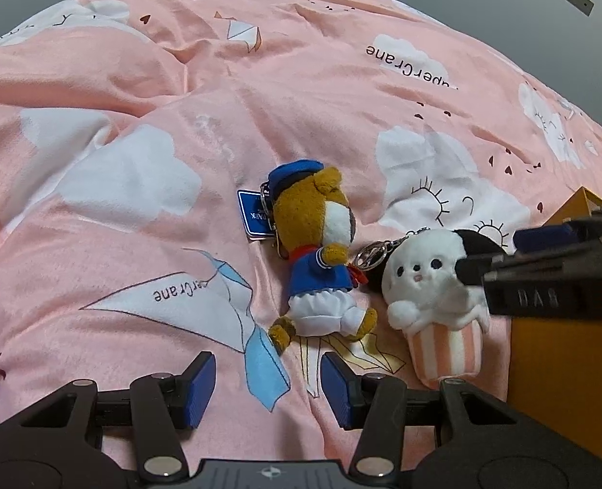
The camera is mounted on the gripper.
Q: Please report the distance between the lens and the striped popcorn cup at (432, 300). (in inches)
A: 9.0 in
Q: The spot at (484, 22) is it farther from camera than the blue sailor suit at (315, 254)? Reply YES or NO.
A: YES
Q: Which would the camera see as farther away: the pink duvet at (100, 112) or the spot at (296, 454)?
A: the pink duvet at (100, 112)
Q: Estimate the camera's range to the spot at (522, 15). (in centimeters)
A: 137.3 cm
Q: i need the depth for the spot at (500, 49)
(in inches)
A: 61.9 in
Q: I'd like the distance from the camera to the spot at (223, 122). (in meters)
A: 0.274 m
